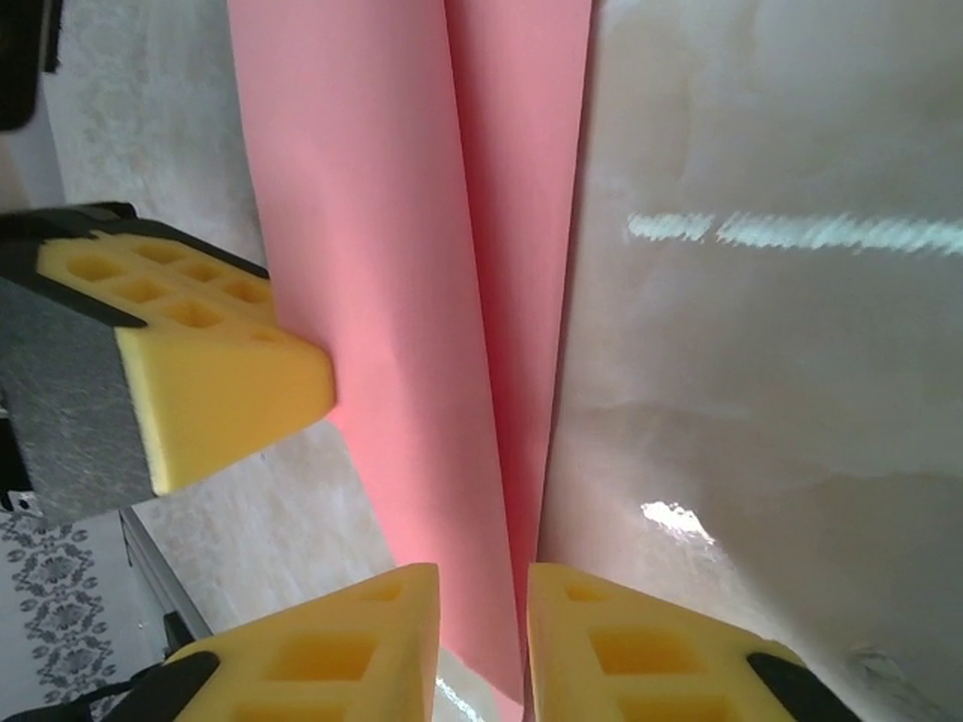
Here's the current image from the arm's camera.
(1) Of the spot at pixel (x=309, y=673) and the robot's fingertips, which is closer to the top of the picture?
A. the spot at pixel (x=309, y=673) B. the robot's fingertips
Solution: B.
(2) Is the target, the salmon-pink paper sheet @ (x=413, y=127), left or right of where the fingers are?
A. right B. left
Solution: B.
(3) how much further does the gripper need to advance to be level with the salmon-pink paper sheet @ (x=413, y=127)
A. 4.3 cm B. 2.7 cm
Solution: A.
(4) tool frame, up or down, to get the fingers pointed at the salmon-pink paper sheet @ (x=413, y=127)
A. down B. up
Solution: B.
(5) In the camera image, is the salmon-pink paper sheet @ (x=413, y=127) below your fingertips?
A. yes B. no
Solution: B.
